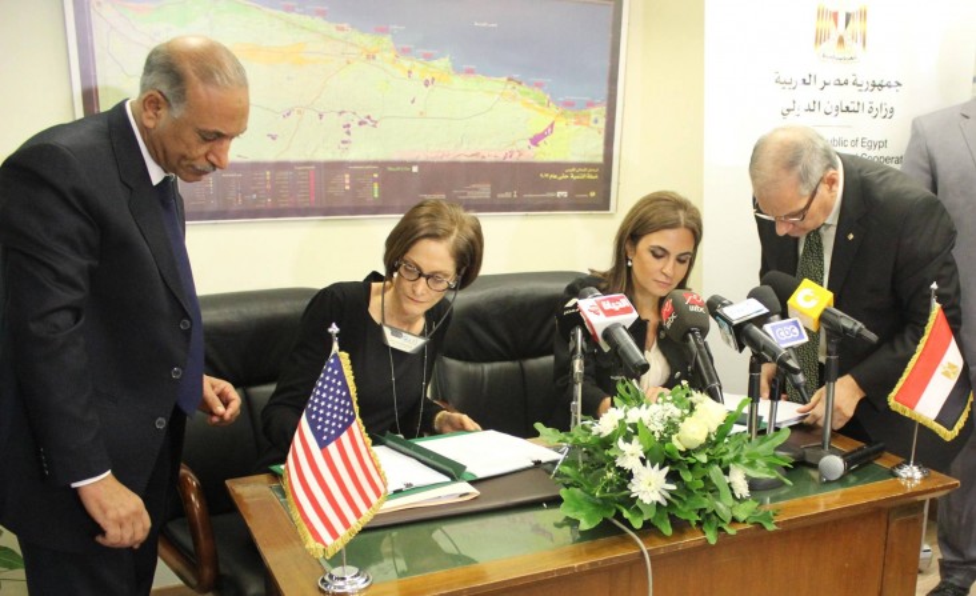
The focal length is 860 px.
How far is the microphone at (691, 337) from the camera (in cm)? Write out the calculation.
Edge pixels: (692, 290), (711, 398)
Real size across the view ~ 25.2 cm
Apparent size = sqrt((711 - 692)**2 + (398 - 290)**2) = 110 px
Depth = focal length * real size / apparent size = 860 * 25.2 / 110 = 197.0 cm
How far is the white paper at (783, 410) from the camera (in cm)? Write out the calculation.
Edge pixels: (724, 406), (806, 415)
Real size across the view ~ 22.1 cm
Apparent size = sqrt((806 - 724)**2 + (415 - 406)**2) = 82 px
Depth = focal length * real size / apparent size = 860 * 22.1 / 82 = 231.8 cm
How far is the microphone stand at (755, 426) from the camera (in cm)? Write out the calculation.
Edge pixels: (762, 358), (764, 490)
Real size across the view ~ 29.8 cm
Apparent size = sqrt((764 - 762)**2 + (490 - 358)**2) = 132 px
Depth = focal length * real size / apparent size = 860 * 29.8 / 132 = 194.2 cm
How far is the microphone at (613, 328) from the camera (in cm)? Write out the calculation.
Edge pixels: (586, 288), (646, 373)
Real size across the view ~ 22.2 cm
Apparent size = sqrt((646 - 586)**2 + (373 - 288)**2) = 104 px
Depth = focal length * real size / apparent size = 860 * 22.2 / 104 = 183.6 cm
